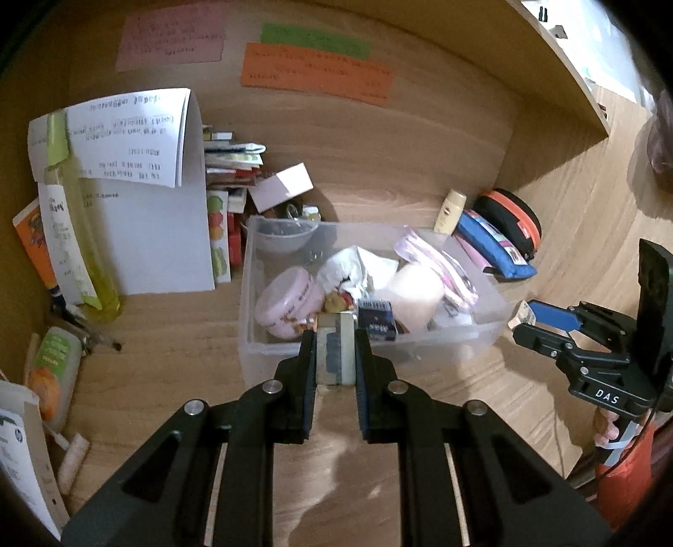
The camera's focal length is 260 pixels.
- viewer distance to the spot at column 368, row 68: 27 centimeters.
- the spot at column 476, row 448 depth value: 5 centimeters.
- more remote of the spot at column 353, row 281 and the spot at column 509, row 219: The spot at column 509, row 219.
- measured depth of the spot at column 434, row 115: 35 centimeters.
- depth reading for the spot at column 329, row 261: 24 centimeters.
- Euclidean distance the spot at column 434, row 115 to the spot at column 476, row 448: 45 centimeters.
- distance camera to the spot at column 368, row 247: 32 centimeters.
